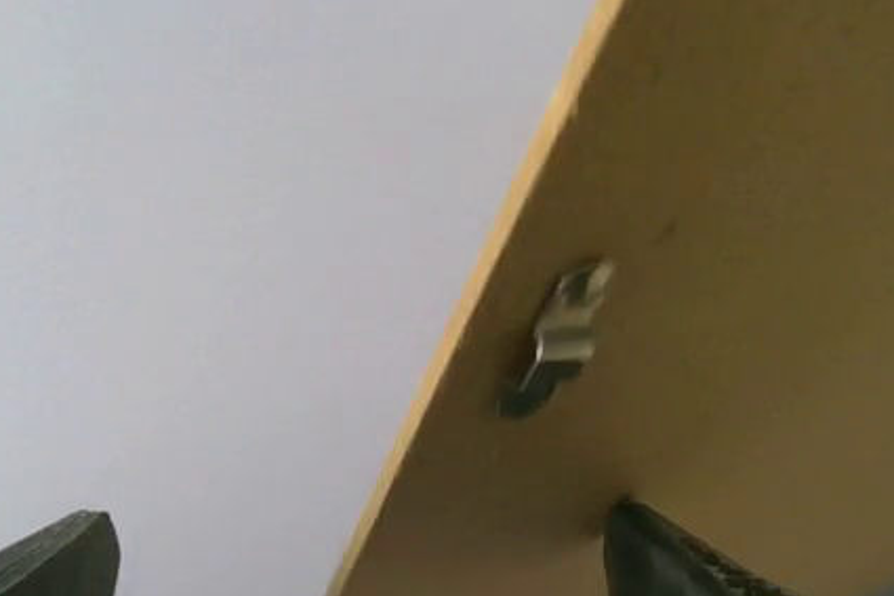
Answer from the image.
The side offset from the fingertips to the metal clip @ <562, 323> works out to 2.6 centimeters right.
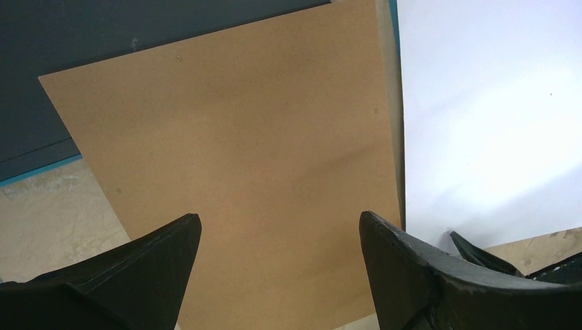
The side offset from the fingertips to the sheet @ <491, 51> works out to 25.5 centimeters right.
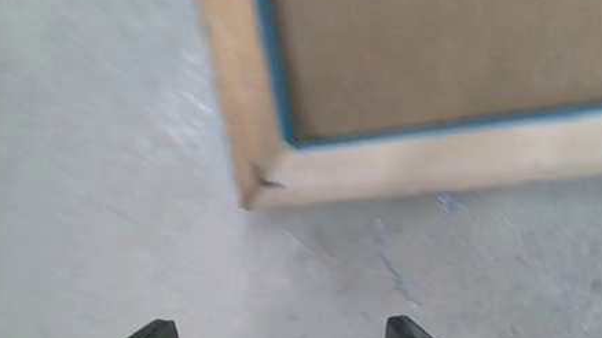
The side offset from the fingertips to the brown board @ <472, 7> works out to 4.5 centimeters right.
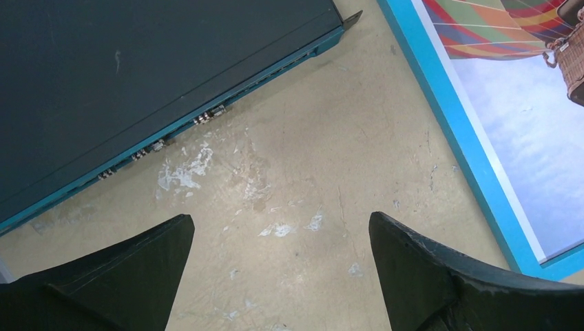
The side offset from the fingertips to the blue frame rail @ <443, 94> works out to 15.1 centimeters right.
